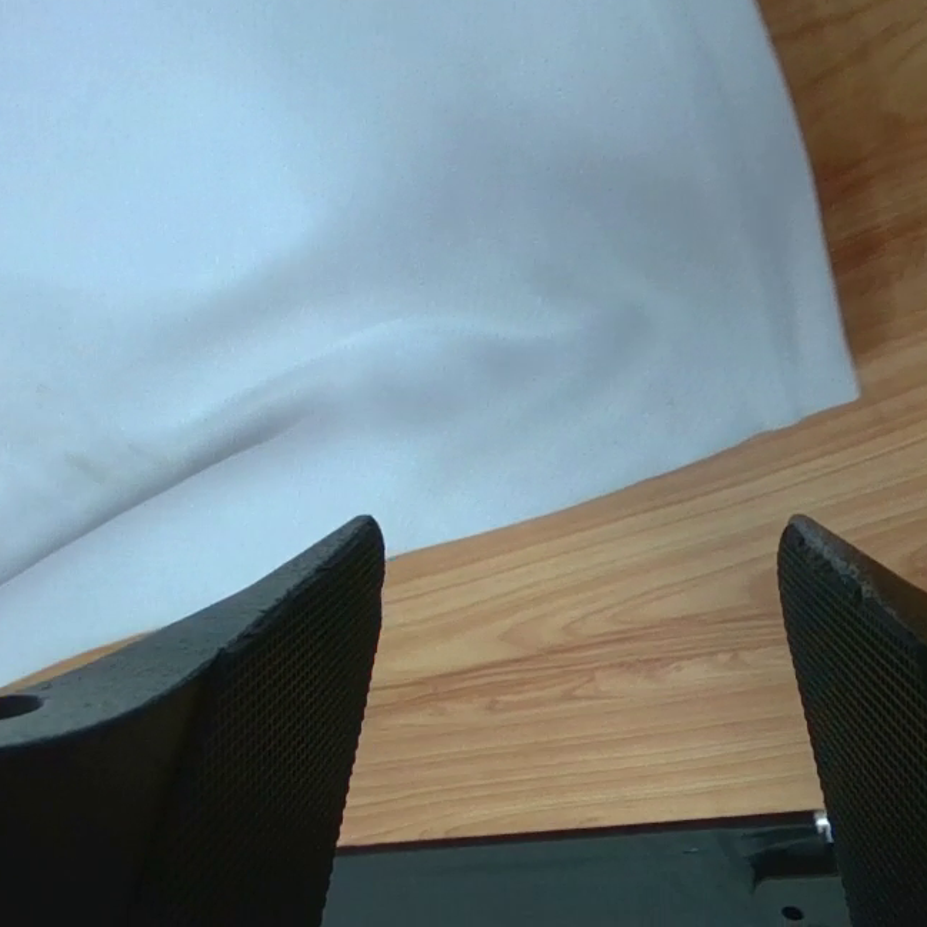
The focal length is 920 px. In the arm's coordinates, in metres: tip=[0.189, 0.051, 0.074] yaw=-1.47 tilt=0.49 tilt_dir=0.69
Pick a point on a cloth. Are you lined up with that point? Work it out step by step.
Cloth: at (254, 217)
Where the gripper would land: (672, 357)
Error right in the image ≈ -0.098 m
Error up in the image ≈ 0.027 m
Image right, in the arm's axes = (cos(yaw), sin(yaw)) = (cos(-1.47), sin(-1.47)) = (0.101, -0.995)
Image up, in the arm's axes = (-sin(yaw), cos(yaw)) = (0.995, 0.101)
Move = error right × image right + error up × image up = -0.098 × (0.101, -0.995) + 0.027 × (0.995, 0.101) = (0.017, 0.100) m
Target = tip + move = (0.189, 0.051) + (0.017, 0.100) = (0.206, 0.151) m
Length of the move = √(0.017² + 0.100²) = 0.101 m
Lined up (within 0.02 m)? 0.101 ≥ 0.02, so no
